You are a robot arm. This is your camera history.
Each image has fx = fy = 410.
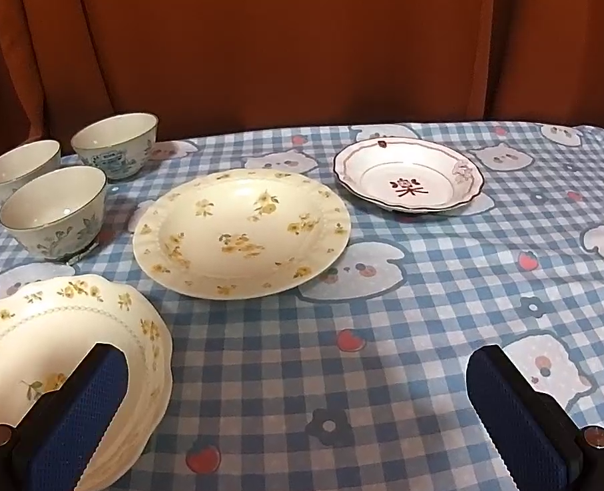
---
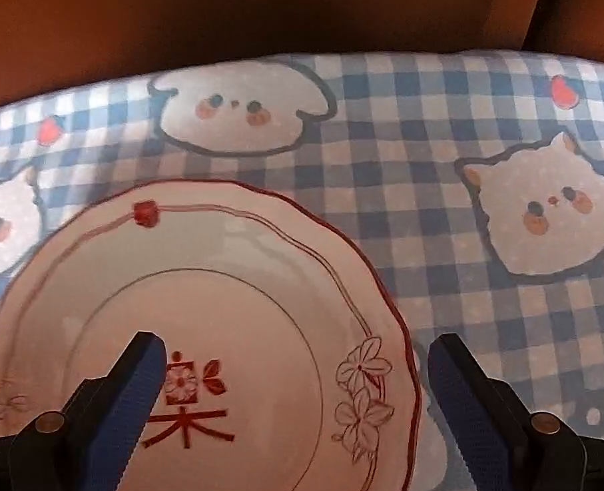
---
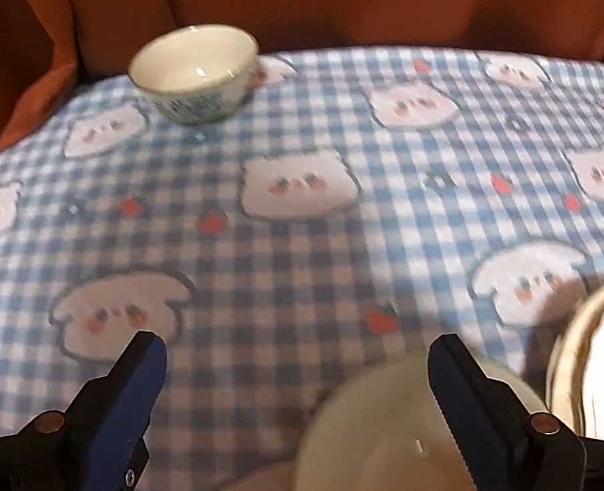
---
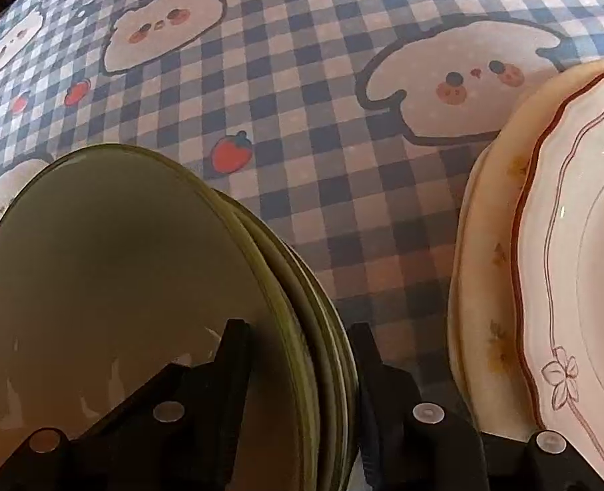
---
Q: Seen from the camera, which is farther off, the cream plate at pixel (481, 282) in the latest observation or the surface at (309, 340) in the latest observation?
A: the cream plate at pixel (481, 282) in the latest observation
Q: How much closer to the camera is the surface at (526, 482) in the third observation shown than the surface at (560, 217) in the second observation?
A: 4.9 inches
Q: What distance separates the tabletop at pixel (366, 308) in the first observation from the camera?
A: 13.3 inches
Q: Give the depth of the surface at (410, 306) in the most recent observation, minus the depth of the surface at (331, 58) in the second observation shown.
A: -2.1 inches
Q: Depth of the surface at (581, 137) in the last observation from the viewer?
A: 4.7 inches
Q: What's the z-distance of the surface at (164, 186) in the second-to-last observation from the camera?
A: 14.0 inches
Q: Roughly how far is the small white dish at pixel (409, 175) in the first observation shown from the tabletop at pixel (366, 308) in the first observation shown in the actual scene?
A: 9.1 inches
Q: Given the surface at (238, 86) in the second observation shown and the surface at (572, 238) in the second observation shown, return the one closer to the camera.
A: the surface at (572, 238) in the second observation shown
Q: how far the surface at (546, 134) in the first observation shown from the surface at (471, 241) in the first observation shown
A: 15.0 inches
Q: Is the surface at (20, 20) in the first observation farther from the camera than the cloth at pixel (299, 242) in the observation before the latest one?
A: yes
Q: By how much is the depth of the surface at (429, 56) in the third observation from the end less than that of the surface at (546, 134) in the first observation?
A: 15.5 inches
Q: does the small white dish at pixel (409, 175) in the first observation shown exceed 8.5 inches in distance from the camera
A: yes
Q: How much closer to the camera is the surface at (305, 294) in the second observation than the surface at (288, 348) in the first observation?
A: 6.1 inches
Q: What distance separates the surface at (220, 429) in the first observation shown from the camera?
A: 10.0 inches
